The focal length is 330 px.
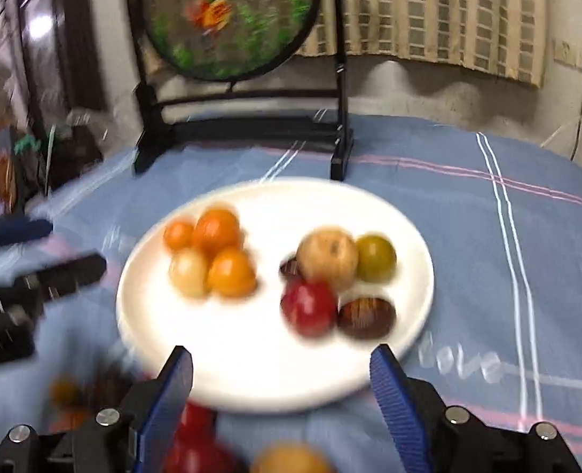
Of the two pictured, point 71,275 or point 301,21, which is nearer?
point 71,275

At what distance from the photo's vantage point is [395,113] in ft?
3.297

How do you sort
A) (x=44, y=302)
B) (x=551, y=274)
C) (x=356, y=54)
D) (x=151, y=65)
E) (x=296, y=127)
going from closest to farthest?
(x=44, y=302) → (x=551, y=274) → (x=296, y=127) → (x=356, y=54) → (x=151, y=65)

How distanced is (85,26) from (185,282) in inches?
63.27

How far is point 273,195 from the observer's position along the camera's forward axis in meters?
0.352

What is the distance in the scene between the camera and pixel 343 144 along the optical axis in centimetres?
43.4

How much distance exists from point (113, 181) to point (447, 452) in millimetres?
569

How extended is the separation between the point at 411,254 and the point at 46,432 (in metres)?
0.328

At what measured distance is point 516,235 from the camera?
28.6 cm

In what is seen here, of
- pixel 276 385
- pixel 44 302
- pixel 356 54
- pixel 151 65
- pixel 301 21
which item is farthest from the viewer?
pixel 151 65

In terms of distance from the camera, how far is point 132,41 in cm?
43.8

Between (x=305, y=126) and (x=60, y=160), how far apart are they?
1.633 metres

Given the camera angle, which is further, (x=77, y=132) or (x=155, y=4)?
(x=77, y=132)

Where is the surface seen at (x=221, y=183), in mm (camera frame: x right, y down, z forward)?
(-93, -71, 431)

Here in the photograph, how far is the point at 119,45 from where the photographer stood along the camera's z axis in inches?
47.10

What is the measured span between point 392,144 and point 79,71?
148.2cm

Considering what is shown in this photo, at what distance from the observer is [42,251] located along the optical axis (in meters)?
0.346

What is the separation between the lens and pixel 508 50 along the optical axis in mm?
641

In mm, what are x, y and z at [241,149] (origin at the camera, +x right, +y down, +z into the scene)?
(-81, -145, 526)

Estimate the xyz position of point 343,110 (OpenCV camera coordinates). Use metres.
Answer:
(0.072, -0.177, 0.431)

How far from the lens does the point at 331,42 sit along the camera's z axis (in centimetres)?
82.2

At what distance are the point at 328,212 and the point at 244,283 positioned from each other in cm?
12.6
